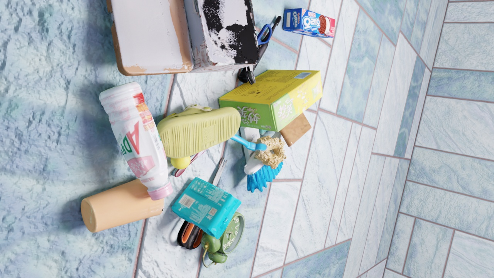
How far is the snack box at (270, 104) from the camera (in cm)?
83.7
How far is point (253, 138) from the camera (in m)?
0.921
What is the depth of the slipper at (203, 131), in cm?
71.6
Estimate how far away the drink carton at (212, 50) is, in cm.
73.8
